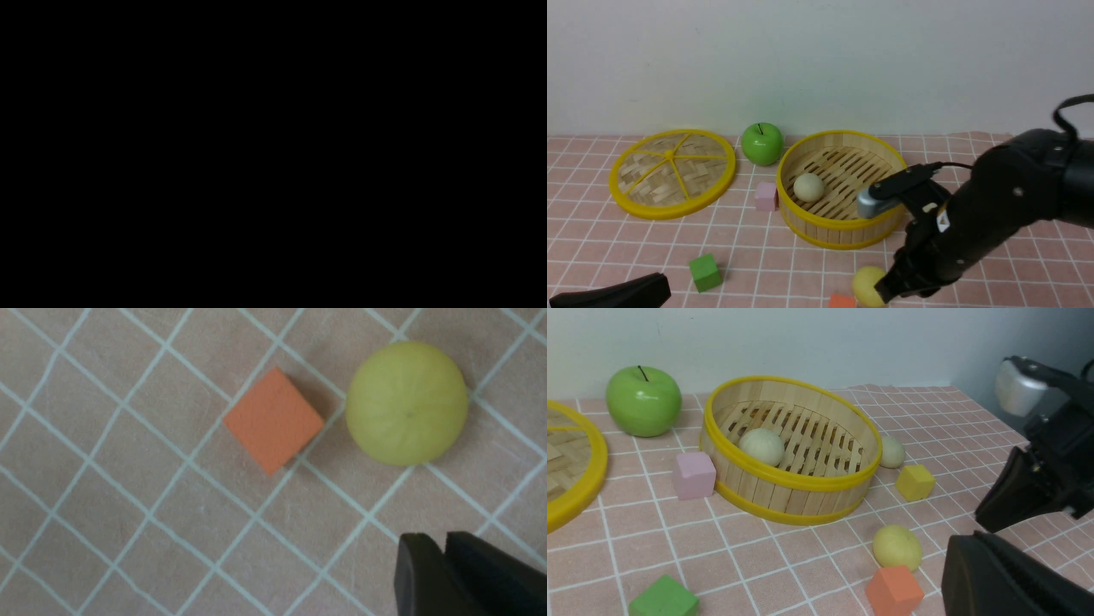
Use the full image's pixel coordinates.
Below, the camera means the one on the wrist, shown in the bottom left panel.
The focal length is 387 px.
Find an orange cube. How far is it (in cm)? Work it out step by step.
Position in the image: (273, 421)
Edges: (247, 391), (300, 450)
Size in pixels = sqrt((300 - 247)**2 + (450 - 391)**2) = 79 px
Actual size ~ 3.9 cm
Distance = focal length * actual size / size in pixels = 387 * 3.9 / 79 = 19.1 cm
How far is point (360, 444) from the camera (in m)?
0.190
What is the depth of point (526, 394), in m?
0.197
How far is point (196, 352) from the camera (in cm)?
23.6
